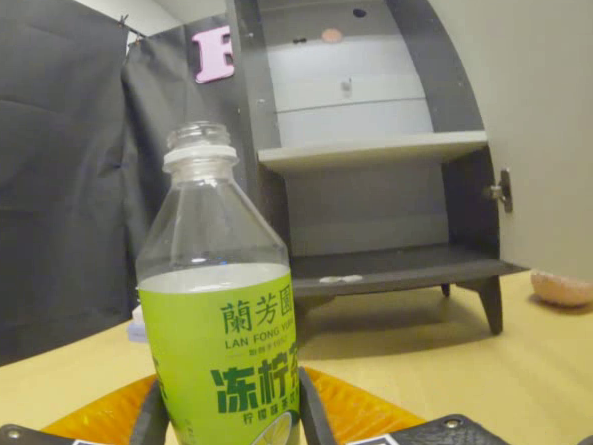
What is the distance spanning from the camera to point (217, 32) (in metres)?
1.200

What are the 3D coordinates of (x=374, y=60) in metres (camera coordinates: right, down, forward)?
(0.228, -0.467, 0.724)

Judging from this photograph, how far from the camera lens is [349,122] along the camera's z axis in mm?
742

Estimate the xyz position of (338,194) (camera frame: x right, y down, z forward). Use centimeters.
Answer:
(9.9, -7.3, 74.1)

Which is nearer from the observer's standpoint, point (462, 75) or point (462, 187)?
point (462, 75)

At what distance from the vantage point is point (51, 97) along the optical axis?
0.816 m

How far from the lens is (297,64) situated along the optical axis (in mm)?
746

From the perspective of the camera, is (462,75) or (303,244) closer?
(462,75)

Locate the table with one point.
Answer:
[535, 383]

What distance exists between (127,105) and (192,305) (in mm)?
1397

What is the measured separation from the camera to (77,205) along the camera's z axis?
91.5 centimetres

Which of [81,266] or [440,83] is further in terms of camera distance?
[81,266]

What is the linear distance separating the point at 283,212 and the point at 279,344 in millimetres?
573

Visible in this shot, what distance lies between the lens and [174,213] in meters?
0.111

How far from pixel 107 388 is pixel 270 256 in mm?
431

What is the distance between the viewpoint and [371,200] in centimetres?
73.5

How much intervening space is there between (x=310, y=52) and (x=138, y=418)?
0.887 m

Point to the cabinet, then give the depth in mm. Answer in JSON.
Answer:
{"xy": [375, 143], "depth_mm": 446}

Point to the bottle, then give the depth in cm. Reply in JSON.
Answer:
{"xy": [225, 323], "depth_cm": 9.8}

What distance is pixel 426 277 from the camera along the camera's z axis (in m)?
0.434
